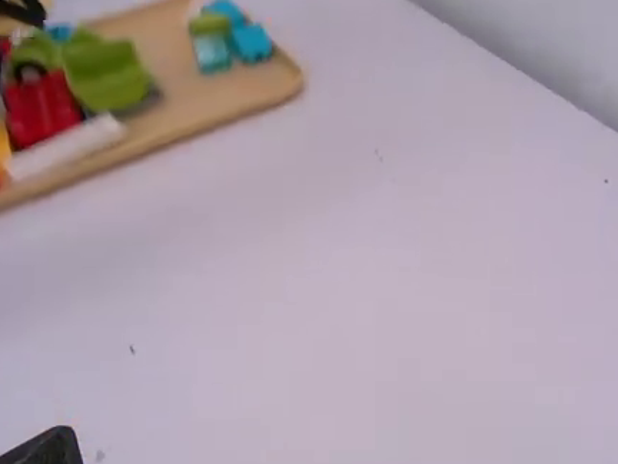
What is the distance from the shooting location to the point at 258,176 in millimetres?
455

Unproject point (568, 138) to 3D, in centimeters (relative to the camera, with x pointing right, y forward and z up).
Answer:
(21.0, 44.1, 7.6)

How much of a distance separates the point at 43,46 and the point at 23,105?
90mm

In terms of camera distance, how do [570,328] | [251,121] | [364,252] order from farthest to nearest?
[251,121] → [364,252] → [570,328]

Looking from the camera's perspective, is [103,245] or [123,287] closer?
[123,287]

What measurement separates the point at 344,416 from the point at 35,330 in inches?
8.41

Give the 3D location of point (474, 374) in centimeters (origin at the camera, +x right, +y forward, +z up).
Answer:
(9.4, 31.0, -8.1)

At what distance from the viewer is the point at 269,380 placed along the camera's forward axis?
1.071 ft

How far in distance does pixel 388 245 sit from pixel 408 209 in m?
0.04

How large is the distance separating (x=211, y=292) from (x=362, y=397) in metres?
0.13

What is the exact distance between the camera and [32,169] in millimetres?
471

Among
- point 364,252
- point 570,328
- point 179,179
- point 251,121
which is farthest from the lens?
point 251,121

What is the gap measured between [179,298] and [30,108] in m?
0.26

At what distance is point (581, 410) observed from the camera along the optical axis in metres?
0.29

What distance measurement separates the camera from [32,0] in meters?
0.43

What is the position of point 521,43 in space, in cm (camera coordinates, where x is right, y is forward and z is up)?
(20.8, 53.8, 18.4)

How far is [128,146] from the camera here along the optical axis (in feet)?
1.60

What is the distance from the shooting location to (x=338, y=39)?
0.59 metres

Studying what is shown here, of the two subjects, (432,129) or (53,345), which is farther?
(432,129)

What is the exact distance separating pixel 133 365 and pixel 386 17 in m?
0.45

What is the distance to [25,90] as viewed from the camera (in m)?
0.53

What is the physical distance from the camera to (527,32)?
1.722ft

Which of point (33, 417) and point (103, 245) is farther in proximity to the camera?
point (103, 245)
